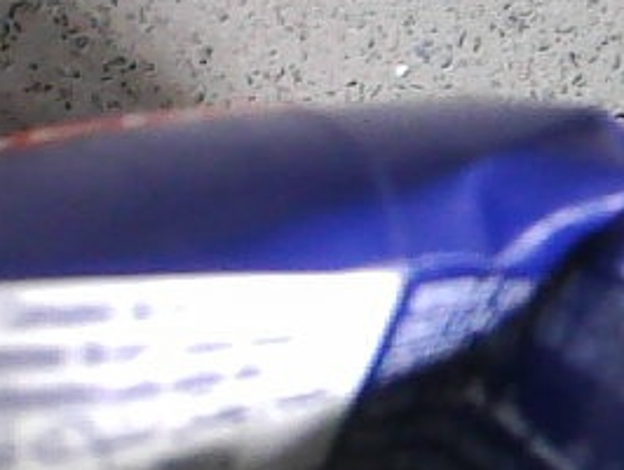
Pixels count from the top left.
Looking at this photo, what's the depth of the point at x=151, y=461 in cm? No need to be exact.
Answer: 7
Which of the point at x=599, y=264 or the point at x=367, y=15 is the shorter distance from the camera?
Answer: point at x=599, y=264
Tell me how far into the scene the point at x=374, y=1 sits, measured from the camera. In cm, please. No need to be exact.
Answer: 29
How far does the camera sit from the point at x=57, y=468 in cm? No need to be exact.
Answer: 6
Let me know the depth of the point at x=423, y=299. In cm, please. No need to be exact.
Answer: 7
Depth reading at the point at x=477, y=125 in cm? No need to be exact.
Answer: 7
